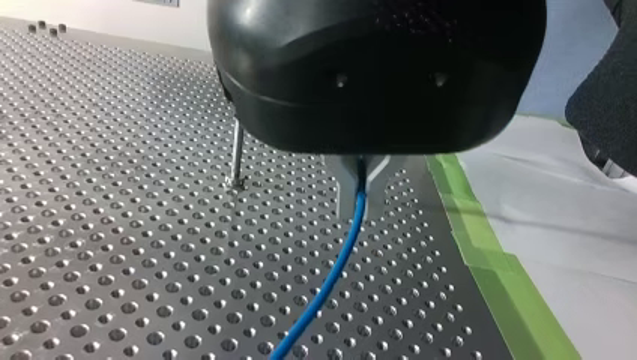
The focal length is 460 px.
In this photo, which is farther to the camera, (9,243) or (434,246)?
(434,246)

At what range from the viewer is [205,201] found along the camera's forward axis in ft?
1.229

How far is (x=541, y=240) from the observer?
1.394ft

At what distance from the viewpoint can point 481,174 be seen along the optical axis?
528mm

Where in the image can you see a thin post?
(236, 153)

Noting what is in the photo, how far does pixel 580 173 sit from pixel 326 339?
531 millimetres

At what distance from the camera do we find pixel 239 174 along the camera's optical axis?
0.402m

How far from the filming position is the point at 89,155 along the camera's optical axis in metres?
0.401

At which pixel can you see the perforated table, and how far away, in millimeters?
(113, 248), 306 millimeters

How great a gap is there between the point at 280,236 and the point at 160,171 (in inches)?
5.18

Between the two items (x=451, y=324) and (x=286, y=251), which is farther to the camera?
(x=286, y=251)

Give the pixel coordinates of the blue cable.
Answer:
[335, 270]

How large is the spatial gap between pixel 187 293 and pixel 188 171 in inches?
5.97

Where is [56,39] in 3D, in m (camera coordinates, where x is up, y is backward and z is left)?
(0.219, -0.648, 0.378)

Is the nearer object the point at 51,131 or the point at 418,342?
the point at 418,342

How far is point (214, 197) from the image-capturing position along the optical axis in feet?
1.251

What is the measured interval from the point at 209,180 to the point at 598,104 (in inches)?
26.27

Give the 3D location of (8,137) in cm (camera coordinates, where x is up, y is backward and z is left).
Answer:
(5.0, -40.1, 27.7)

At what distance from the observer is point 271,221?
0.366 metres

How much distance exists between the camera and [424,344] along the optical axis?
28.4cm
